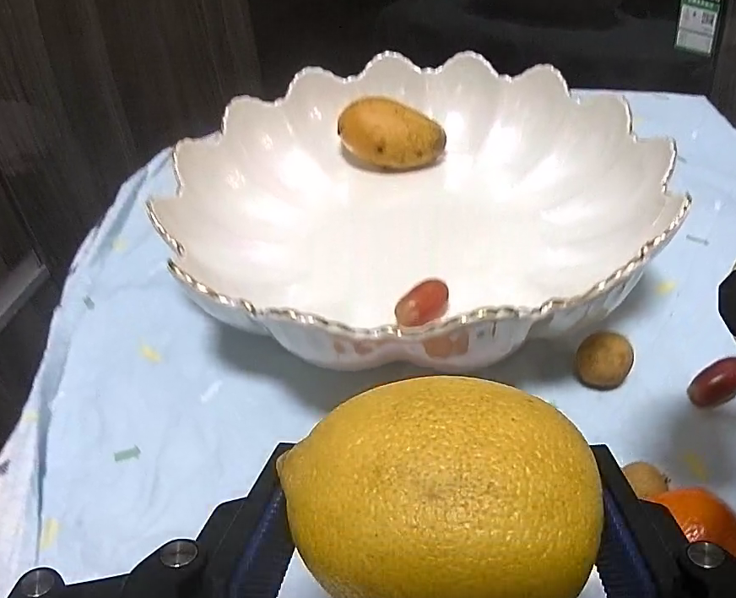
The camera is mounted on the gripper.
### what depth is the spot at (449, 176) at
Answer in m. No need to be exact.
0.34 metres

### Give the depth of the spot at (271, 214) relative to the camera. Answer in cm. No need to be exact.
32 centimetres

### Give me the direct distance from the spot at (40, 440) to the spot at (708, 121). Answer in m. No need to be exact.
0.55 metres

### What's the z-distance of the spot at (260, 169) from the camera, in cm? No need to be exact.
33 centimetres

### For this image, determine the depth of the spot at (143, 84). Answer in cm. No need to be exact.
55 centimetres

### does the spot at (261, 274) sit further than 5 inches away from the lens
Yes

